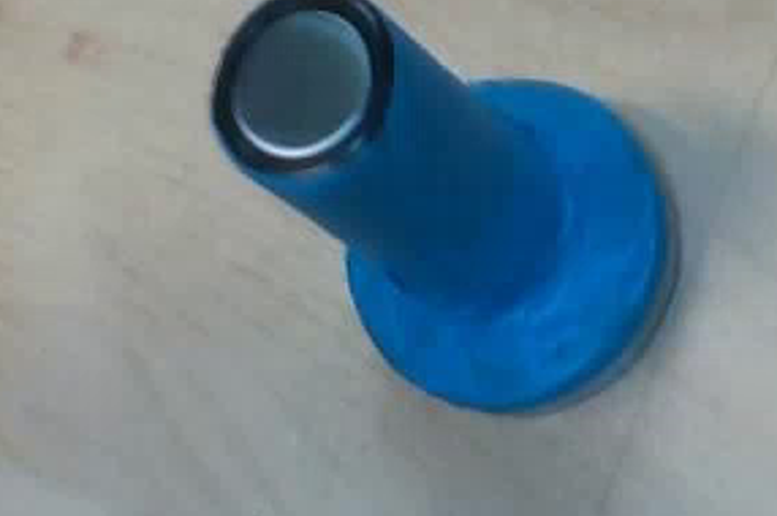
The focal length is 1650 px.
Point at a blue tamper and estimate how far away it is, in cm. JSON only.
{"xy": [465, 210], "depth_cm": 20.9}
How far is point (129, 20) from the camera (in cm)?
28.9
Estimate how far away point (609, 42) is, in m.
0.256
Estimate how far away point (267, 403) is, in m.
0.265
